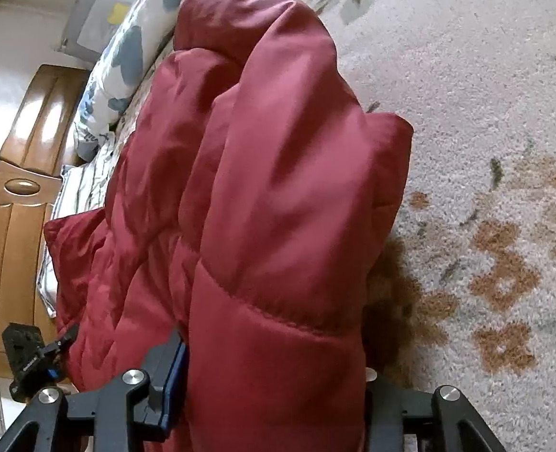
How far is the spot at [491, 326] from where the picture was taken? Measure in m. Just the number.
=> 0.104
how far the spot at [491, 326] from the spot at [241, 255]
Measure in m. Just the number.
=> 0.119
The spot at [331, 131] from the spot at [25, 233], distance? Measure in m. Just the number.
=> 1.416
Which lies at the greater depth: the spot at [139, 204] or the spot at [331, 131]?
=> spot at [139, 204]
